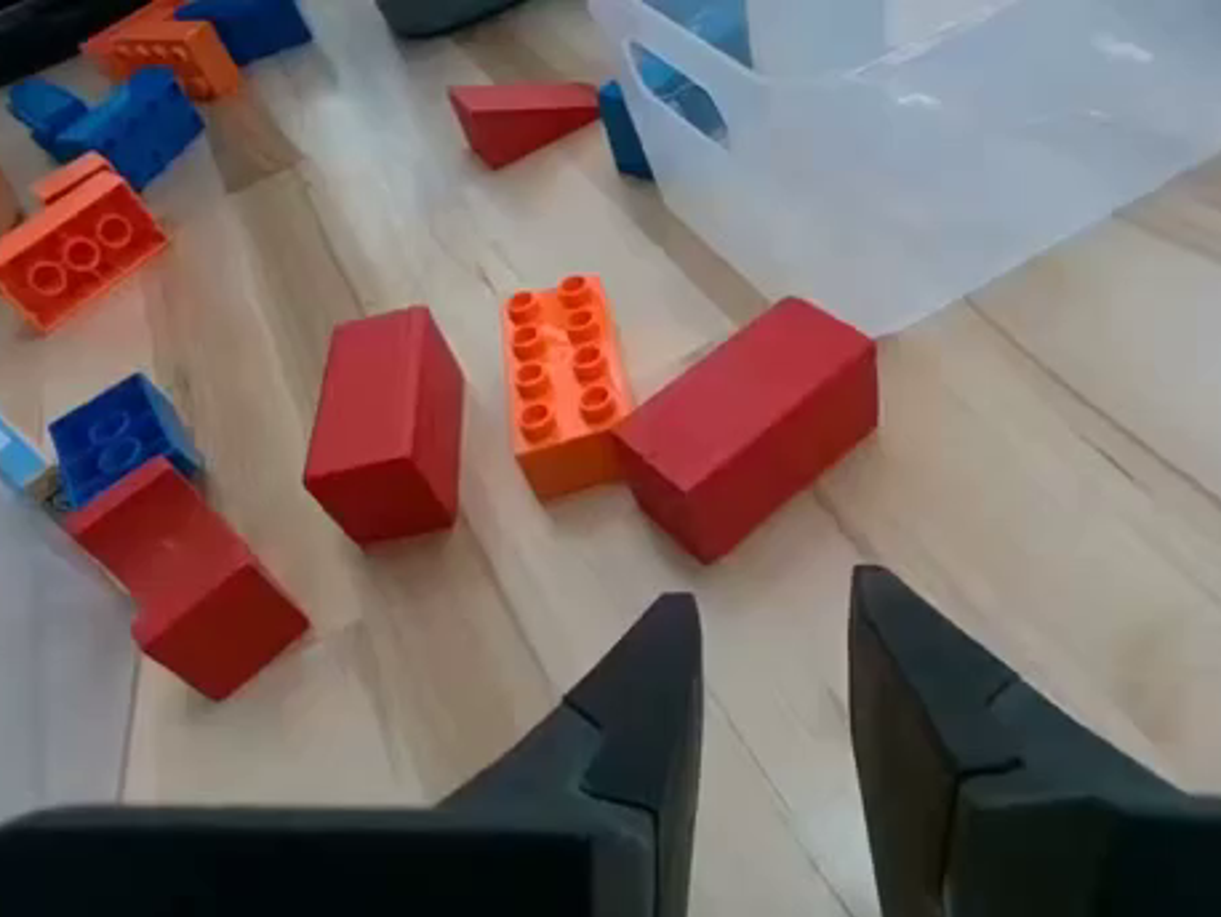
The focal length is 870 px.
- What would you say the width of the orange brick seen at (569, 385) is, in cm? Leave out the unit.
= 3.1
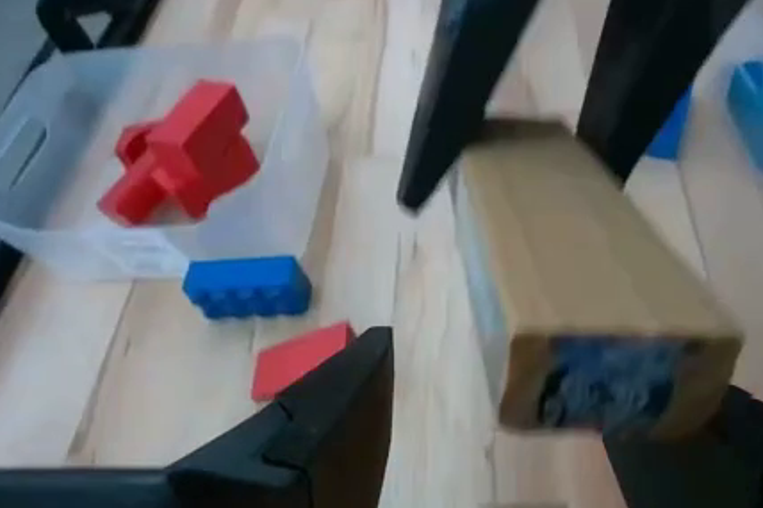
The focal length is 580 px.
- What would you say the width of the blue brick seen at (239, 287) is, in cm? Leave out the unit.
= 3.4
